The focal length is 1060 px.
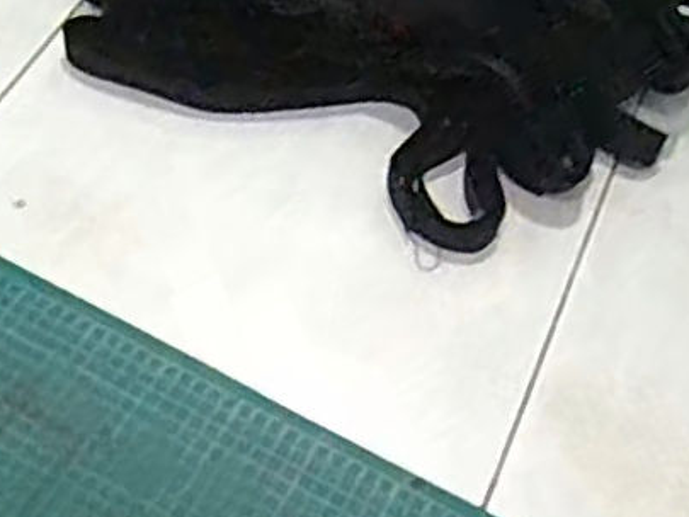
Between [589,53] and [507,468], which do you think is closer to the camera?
[507,468]

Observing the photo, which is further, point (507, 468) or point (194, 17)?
point (194, 17)

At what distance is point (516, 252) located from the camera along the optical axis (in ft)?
2.22

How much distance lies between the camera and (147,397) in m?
0.60

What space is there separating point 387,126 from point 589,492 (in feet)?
0.87

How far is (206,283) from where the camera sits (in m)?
0.66

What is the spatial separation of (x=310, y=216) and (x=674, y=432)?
25.5 cm

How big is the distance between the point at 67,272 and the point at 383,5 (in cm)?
28.3

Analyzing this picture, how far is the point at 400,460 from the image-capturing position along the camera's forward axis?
606 mm

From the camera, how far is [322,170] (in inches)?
27.49

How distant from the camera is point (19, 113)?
2.338 feet

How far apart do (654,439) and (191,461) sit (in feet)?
0.87

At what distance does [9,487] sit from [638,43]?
49.6cm

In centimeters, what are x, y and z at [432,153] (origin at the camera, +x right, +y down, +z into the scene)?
(5.8, -6.8, 70.4)

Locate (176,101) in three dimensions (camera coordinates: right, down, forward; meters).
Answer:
(-0.116, -0.108, 0.729)

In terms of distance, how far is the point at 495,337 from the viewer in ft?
2.10

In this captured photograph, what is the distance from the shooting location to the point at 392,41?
0.73 m

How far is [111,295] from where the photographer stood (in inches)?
25.87

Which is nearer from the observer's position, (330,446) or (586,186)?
(330,446)

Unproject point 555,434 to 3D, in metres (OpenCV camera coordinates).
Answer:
(0.122, 0.102, 0.620)
